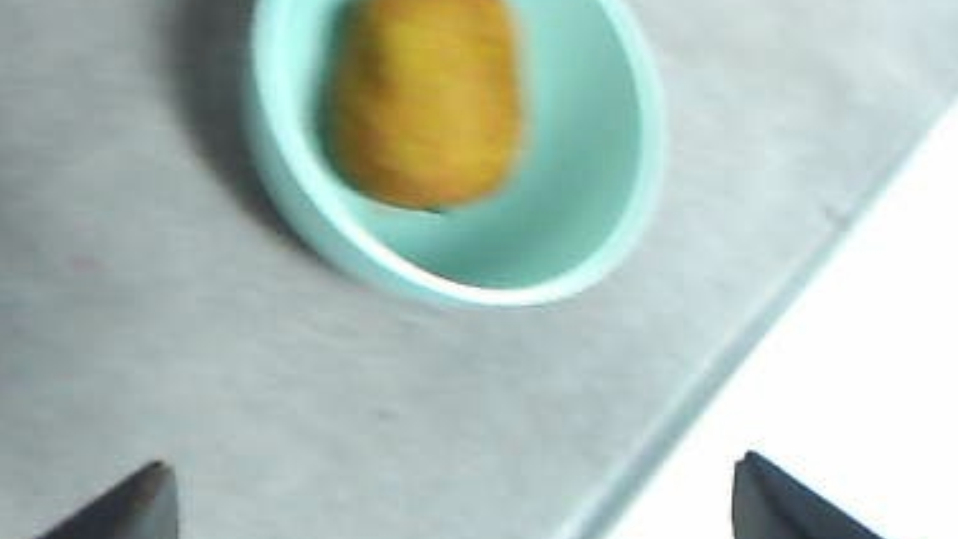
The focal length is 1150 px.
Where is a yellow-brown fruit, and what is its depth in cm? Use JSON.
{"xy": [428, 87], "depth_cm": 31.6}
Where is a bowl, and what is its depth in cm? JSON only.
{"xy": [606, 148], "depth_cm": 33.6}
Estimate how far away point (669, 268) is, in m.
0.393
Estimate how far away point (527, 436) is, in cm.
34.6
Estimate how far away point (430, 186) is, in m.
0.322
